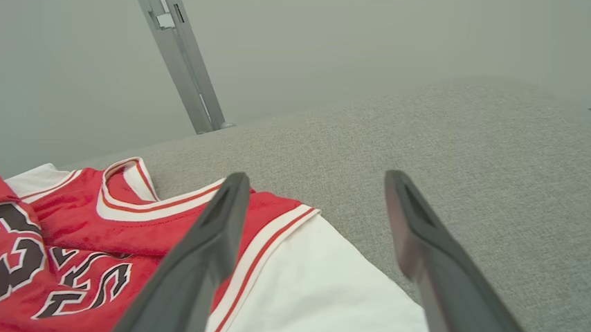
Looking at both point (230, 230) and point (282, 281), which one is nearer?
point (230, 230)

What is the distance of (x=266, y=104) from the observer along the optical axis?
2.524 feet

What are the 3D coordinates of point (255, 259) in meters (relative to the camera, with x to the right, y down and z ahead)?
(-0.025, 0.060, 0.221)

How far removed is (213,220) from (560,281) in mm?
207

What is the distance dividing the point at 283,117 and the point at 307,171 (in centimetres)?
14.9

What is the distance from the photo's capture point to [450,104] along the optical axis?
1.271 ft

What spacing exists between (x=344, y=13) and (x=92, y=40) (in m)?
0.497

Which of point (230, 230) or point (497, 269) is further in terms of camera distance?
point (497, 269)

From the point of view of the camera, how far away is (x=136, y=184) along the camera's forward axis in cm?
32.1

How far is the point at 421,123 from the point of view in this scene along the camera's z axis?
14.14 inches

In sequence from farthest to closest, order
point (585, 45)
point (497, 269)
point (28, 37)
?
point (585, 45) > point (28, 37) > point (497, 269)

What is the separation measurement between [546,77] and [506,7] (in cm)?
20.8

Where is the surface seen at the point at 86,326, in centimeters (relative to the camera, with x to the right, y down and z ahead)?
(-12.8, 9.9, 21.2)

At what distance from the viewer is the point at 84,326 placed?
0.212 m

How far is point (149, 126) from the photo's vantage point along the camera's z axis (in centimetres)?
76.5

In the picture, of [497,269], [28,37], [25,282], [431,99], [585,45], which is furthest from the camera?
[585,45]

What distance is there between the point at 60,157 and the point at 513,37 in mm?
1038

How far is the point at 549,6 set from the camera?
67.0cm

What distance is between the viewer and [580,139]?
0.292 m

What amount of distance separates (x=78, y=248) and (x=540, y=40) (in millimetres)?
890

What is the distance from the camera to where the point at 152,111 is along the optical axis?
0.747 meters

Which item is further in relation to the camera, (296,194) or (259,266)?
(296,194)

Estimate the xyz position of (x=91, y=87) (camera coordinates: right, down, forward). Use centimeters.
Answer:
(-42.2, -16.3, 70.8)
